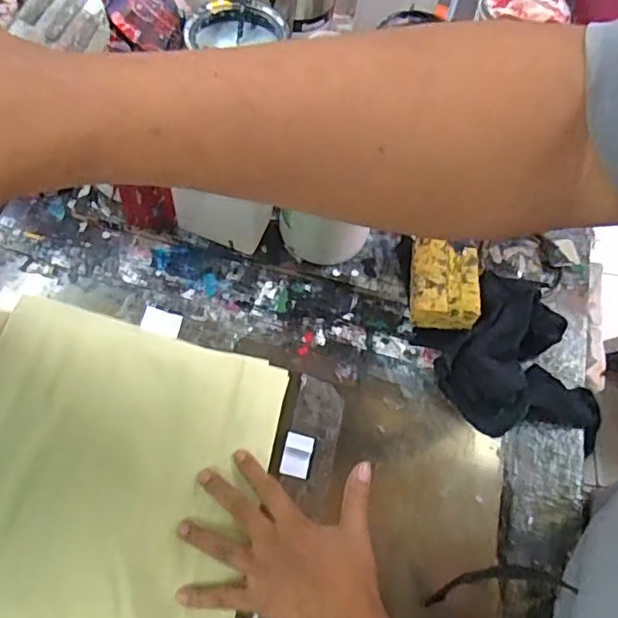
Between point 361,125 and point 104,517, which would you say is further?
point 104,517

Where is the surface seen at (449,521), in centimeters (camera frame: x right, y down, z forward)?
(13.5, 20.5, 56.9)

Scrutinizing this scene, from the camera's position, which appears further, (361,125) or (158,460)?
(158,460)

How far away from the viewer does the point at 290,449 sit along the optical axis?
1.869 feet

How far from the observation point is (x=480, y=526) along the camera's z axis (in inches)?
22.38

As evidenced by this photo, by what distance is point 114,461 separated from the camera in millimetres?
546

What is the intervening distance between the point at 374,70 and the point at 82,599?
0.475 m

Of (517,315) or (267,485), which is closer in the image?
(267,485)

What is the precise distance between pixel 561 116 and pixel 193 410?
44.5 cm

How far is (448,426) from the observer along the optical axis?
602 mm

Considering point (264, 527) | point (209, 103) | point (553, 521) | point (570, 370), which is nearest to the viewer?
point (209, 103)

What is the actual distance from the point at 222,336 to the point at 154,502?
17.7 centimetres

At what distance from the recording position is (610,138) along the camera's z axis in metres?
0.229

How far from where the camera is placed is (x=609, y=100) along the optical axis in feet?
0.732

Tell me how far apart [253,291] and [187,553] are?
27.1 centimetres

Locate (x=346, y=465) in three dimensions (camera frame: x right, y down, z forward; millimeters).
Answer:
(37, 155, 578)

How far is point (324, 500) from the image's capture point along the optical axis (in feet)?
1.837

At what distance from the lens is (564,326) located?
645 mm

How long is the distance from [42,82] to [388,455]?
1.614 ft

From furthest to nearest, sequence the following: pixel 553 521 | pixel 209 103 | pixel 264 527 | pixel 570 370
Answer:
pixel 570 370 → pixel 553 521 → pixel 264 527 → pixel 209 103

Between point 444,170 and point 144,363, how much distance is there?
430mm

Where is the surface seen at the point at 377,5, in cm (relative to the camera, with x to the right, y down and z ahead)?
(8.5, -37.7, 69.7)

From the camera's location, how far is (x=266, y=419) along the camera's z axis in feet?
1.898
